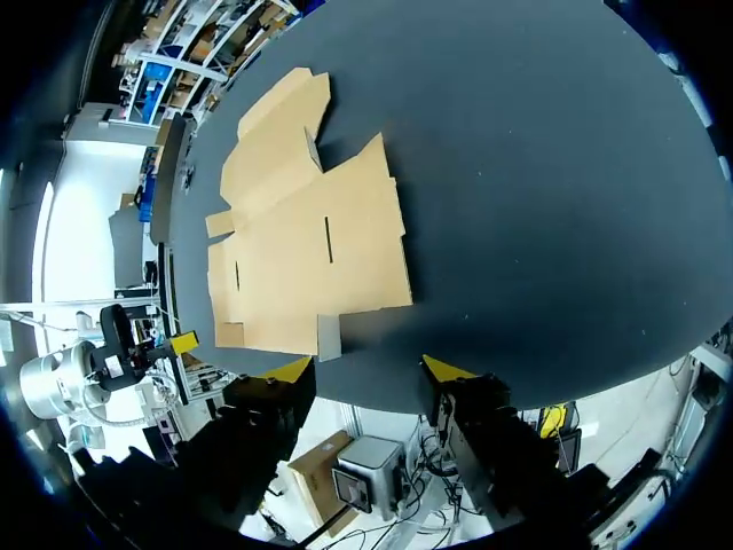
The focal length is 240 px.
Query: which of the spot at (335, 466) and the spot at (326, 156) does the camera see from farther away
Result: The spot at (335, 466).
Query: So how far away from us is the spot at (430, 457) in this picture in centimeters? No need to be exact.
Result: Approximately 77 cm.
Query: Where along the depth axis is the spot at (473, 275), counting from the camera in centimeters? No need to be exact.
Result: Approximately 15 cm.
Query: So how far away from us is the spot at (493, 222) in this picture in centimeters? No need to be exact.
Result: Approximately 15 cm.
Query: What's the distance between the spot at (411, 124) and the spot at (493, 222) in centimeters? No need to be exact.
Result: Approximately 11 cm.
